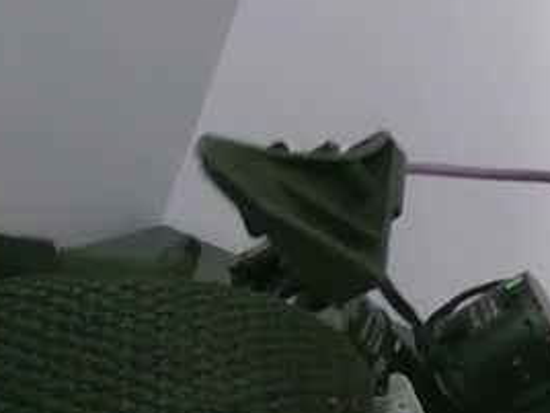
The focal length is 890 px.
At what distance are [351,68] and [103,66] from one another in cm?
24.5

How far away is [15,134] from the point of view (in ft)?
2.533

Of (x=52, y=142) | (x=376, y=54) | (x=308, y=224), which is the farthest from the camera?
(x=376, y=54)

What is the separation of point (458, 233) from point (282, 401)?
2.646 feet

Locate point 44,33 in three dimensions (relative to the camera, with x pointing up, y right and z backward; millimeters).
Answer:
(133, -177, -745)

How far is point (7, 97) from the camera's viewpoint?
745mm

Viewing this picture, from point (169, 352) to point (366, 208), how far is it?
0.911ft

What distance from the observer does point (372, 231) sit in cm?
35.3

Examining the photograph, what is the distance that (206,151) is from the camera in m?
0.309

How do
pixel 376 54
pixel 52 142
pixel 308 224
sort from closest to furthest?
pixel 308 224, pixel 52 142, pixel 376 54

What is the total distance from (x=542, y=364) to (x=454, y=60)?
0.535 meters

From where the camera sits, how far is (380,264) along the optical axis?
336mm

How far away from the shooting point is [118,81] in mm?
846

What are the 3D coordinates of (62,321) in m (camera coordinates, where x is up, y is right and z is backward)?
(-0.012, -0.021, -0.091)

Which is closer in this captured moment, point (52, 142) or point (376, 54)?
point (52, 142)

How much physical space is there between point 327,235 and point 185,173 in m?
0.671

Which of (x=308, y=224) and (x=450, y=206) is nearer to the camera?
(x=308, y=224)

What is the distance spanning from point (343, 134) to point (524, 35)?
207 mm

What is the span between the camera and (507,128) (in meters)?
0.851

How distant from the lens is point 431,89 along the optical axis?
88.0 centimetres

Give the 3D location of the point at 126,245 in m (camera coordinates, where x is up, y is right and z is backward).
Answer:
(-0.041, -0.144, -0.919)

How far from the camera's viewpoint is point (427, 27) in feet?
2.873

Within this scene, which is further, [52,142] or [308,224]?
[52,142]
